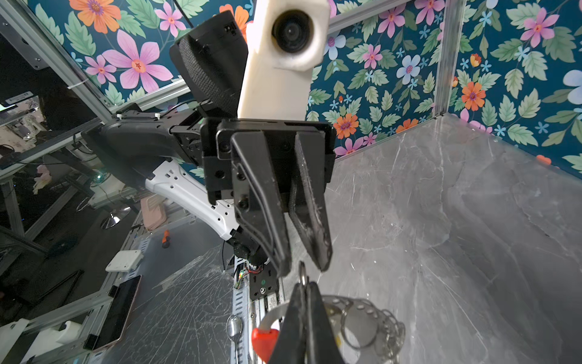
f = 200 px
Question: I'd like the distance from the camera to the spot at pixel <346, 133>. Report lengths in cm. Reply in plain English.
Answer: The spot at pixel <346, 133> sits about 79.3 cm away.

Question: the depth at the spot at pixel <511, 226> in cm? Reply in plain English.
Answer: The spot at pixel <511, 226> sits about 43.6 cm away.

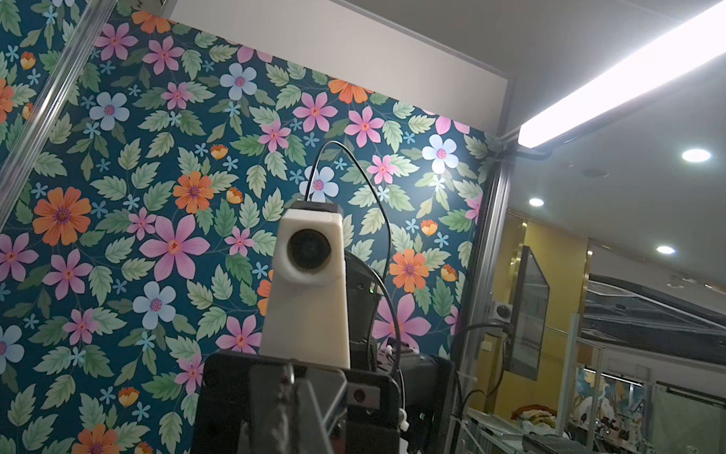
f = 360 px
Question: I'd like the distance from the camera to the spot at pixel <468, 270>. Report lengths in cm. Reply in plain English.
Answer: The spot at pixel <468, 270> sits about 86.6 cm away.

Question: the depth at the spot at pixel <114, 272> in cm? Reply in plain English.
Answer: The spot at pixel <114, 272> sits about 66.7 cm away.

